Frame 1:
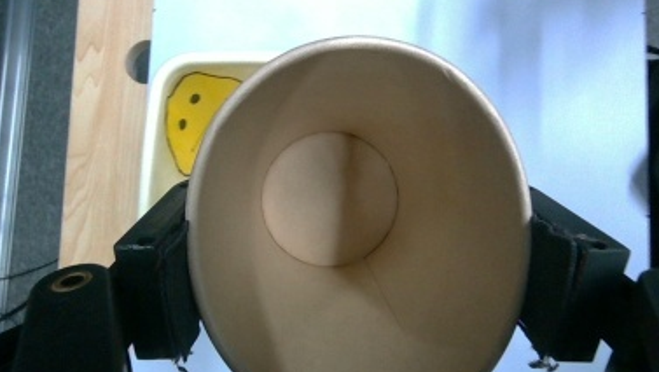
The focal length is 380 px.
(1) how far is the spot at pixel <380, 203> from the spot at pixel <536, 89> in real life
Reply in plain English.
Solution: Estimated: 316 mm.
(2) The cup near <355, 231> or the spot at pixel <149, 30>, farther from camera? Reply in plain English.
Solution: The spot at pixel <149, 30> is more distant.
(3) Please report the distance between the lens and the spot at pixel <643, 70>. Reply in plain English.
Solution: It's about 384 mm away.
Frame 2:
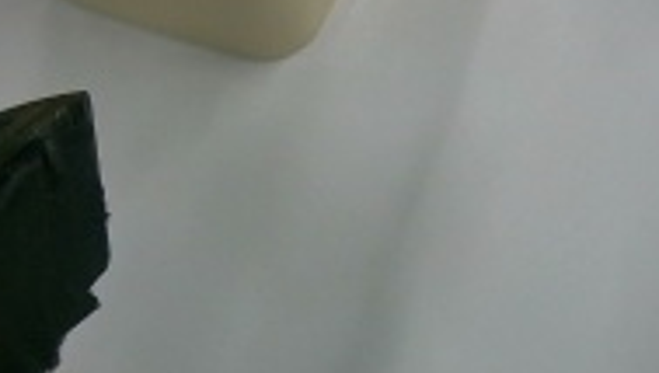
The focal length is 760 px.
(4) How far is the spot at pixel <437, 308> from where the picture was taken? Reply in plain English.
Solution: Depth: 301 mm.
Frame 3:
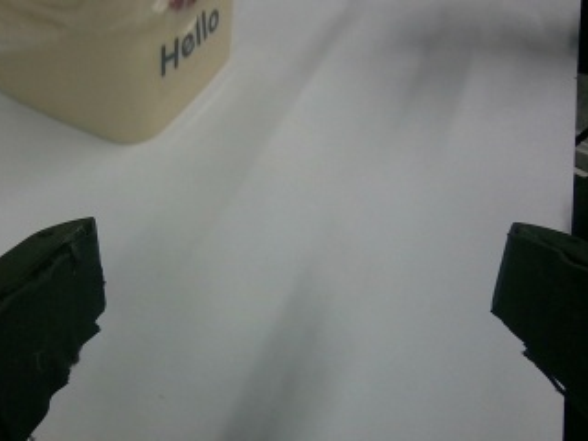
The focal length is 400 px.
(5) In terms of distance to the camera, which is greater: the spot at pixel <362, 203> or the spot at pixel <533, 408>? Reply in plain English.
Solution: The spot at pixel <362, 203> lies farther out.
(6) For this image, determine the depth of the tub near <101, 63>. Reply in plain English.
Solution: Roughly 210 mm.
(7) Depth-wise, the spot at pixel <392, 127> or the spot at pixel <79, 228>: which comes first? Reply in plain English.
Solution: The spot at pixel <79, 228>.
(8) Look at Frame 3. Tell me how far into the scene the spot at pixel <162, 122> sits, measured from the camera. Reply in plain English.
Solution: 268 mm from the camera.
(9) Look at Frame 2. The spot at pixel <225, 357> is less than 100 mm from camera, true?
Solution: no
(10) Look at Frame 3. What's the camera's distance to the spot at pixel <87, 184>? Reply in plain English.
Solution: Depth: 239 mm.
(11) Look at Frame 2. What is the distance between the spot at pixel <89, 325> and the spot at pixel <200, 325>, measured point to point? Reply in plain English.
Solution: My estimate is 45 mm.
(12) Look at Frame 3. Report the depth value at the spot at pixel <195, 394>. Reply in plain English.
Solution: The camera is 184 mm from the spot at pixel <195, 394>.
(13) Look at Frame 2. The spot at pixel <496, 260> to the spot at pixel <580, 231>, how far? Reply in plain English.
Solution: About 36 mm, straight-line.
